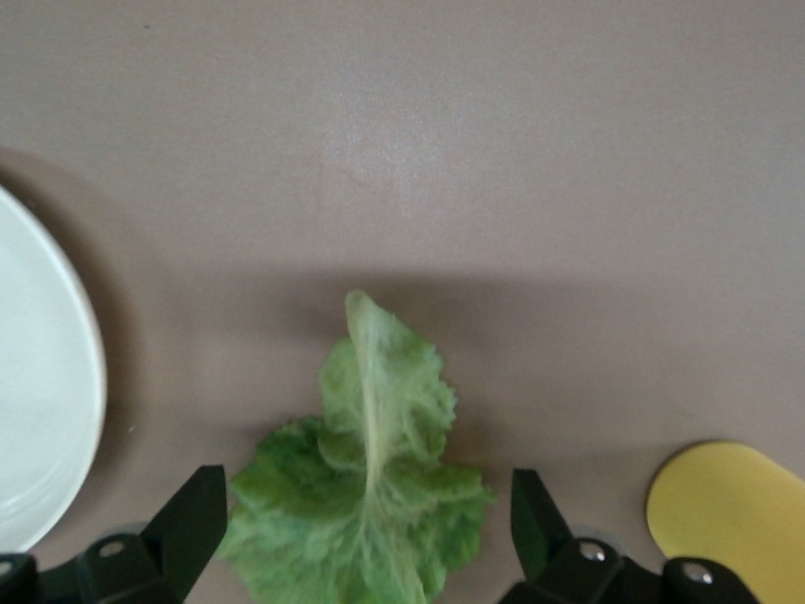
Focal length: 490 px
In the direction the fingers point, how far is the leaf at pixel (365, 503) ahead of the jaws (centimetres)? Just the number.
4.1
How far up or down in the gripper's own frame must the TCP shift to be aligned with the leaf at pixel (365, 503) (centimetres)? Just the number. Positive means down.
3.1
